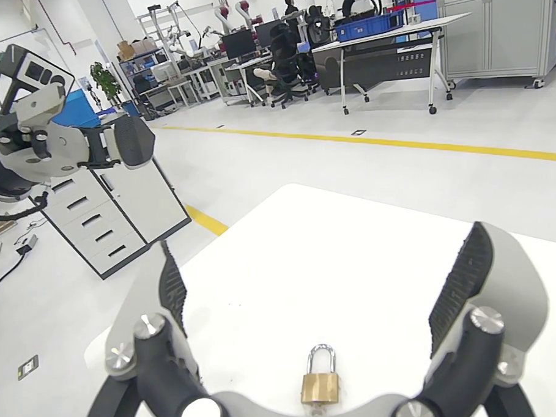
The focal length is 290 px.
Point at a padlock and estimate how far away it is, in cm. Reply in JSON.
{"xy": [319, 386], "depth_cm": 35.3}
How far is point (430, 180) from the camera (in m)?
1.983
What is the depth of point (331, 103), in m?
4.183
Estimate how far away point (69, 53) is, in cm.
580.6
